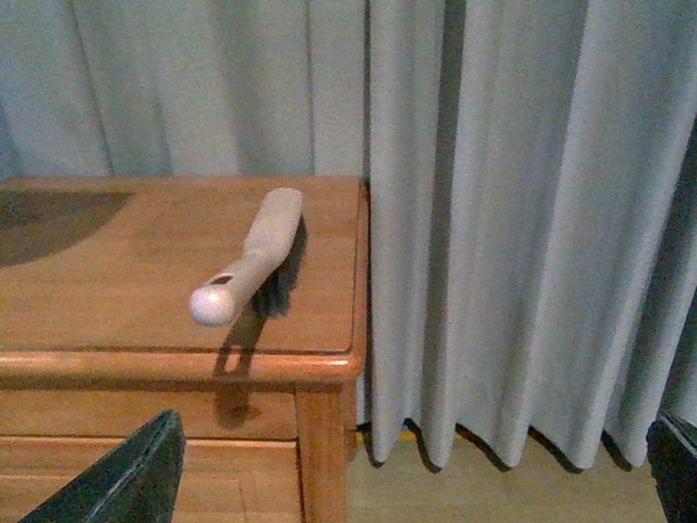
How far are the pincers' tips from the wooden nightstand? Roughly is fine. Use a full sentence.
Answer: Distance from the claw tips to the wooden nightstand is estimated at 444 mm.
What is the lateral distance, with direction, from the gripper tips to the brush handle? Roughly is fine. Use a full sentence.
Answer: Measured left/right from the fingertips, the brush handle sits 90 mm to the left.
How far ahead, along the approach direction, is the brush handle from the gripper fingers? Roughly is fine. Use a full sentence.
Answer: The axial distance from the jaws to the brush handle is 195 mm.
